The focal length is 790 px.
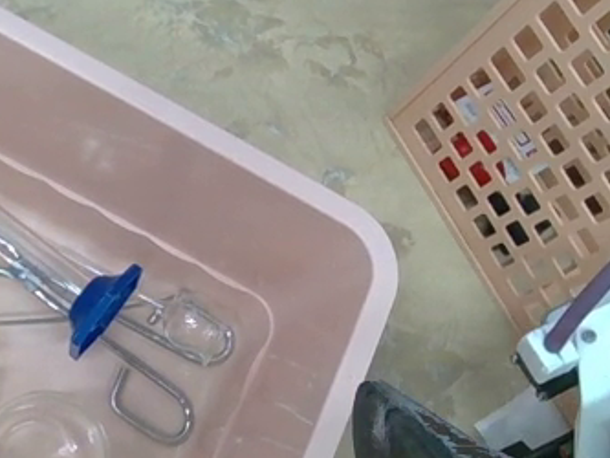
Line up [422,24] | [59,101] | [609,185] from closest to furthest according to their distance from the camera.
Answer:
[59,101] → [609,185] → [422,24]

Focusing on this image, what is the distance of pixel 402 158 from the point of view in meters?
0.532

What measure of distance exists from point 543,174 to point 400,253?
0.320 feet

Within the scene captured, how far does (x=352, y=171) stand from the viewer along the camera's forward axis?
51.5cm

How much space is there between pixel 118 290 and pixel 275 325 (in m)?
0.086

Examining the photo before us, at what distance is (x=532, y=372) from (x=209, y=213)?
0.158 m

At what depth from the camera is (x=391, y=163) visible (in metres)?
0.527

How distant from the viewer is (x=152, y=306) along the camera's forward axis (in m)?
0.430

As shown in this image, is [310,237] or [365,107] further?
[365,107]

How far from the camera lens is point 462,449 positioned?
0.107 metres

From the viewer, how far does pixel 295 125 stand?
51.1cm

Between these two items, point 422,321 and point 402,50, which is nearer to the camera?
point 422,321

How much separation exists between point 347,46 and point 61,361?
11.22 inches

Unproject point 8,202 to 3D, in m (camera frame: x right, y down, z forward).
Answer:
(-0.162, -0.015, 0.414)

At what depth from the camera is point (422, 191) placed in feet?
1.734

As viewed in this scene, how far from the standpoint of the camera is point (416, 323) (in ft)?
1.626

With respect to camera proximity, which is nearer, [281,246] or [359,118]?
[281,246]

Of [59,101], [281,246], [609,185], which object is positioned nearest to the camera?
[59,101]

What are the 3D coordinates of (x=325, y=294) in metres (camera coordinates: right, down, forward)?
(0.008, 0.030, 0.362)

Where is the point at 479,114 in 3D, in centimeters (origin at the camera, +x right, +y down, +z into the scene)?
(9.6, -6.4, 47.0)

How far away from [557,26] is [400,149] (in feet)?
0.484

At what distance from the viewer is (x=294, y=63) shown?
20.72 inches
